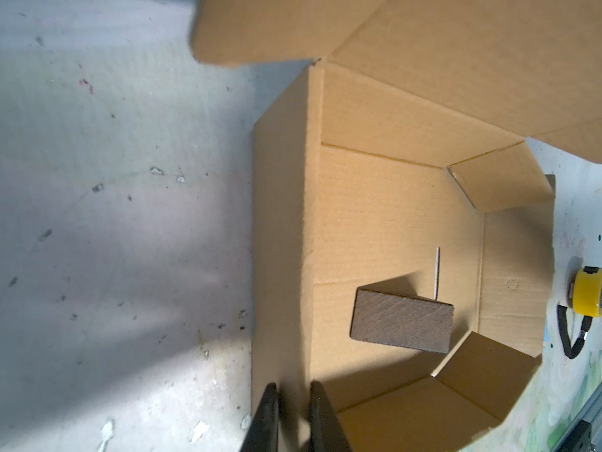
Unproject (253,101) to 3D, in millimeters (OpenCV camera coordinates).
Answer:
(-23, -54, 124)

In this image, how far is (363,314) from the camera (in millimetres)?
151

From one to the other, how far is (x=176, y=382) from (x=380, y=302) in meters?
0.117

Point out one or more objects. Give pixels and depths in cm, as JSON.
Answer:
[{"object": "yellow tape measure", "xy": [590, 291], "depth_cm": 32.2}, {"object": "small dark brown block", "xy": [402, 327], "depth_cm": 15.8}]

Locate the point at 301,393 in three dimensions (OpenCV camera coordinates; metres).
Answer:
(0.000, 0.049, 0.076)

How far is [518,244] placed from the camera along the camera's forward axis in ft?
0.668

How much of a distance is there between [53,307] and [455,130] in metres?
0.182

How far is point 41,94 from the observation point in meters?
0.087

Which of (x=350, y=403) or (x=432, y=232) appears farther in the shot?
(x=432, y=232)

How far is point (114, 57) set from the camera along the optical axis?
9.7 cm

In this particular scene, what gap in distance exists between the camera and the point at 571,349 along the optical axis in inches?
13.81

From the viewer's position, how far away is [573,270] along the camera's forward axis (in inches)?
13.77

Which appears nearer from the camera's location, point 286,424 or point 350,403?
point 286,424

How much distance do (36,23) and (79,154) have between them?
0.130 ft

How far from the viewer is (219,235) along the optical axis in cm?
11.6

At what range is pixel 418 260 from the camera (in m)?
0.181

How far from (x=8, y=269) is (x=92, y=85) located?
0.066 meters
